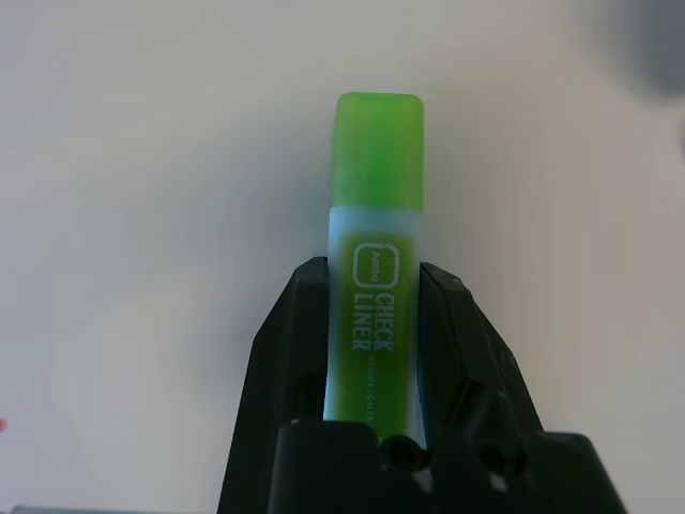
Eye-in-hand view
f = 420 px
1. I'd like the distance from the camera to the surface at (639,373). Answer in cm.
~11 cm
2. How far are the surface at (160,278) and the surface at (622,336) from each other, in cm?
~13 cm
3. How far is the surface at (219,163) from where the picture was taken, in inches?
~5 in
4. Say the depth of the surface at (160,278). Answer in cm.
~13 cm
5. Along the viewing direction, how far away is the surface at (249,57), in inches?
~5 in
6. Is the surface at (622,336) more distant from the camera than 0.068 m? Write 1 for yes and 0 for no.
1
